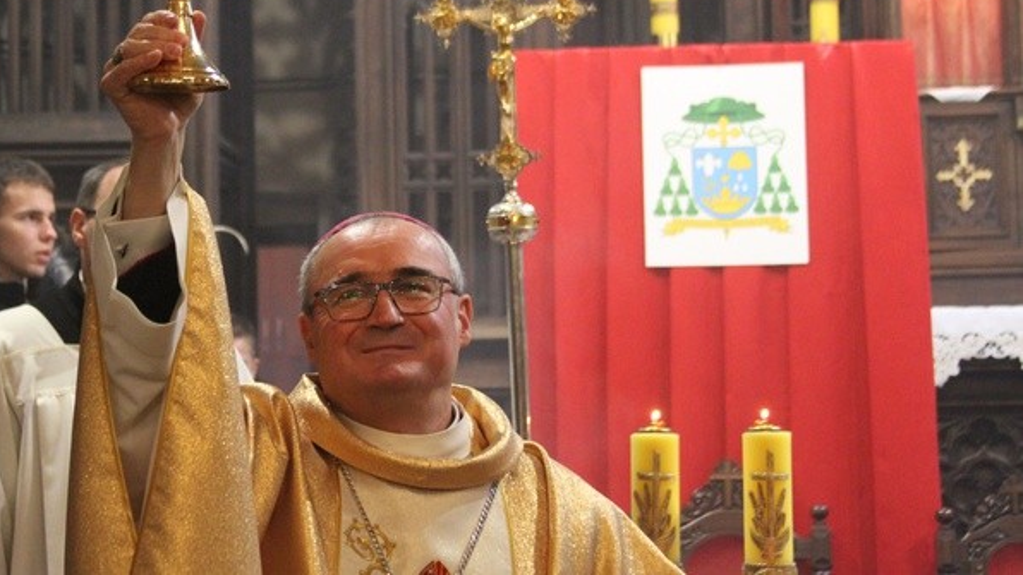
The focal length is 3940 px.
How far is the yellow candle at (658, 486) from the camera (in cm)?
711.1
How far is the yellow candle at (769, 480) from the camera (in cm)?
709.8
